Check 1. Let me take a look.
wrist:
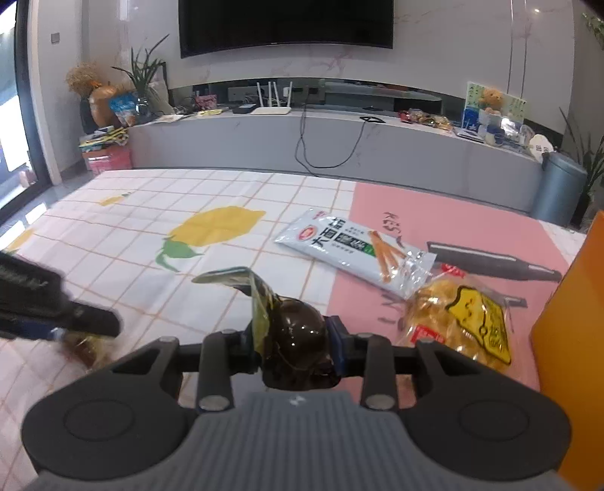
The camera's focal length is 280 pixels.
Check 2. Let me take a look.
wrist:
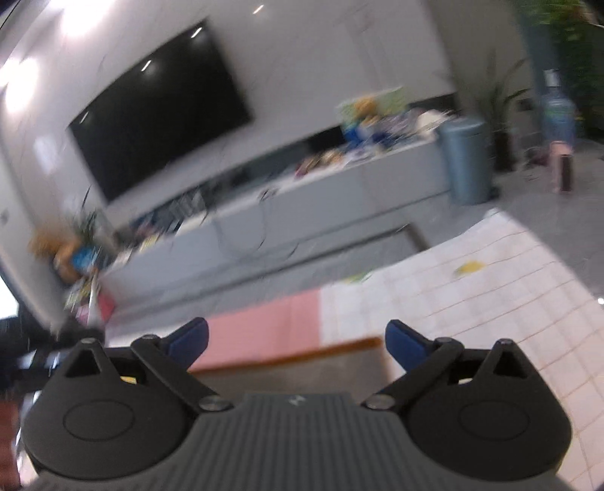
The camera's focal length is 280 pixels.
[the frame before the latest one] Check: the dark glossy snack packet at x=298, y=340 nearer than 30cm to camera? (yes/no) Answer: yes
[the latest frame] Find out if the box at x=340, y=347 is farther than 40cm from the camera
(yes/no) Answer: no
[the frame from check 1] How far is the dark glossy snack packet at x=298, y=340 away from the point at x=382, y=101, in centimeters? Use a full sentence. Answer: From the dark glossy snack packet at x=298, y=340 to the point at x=382, y=101 it is 160cm.
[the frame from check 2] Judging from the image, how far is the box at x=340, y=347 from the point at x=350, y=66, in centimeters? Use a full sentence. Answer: From the box at x=340, y=347 to the point at x=350, y=66 it is 155cm.
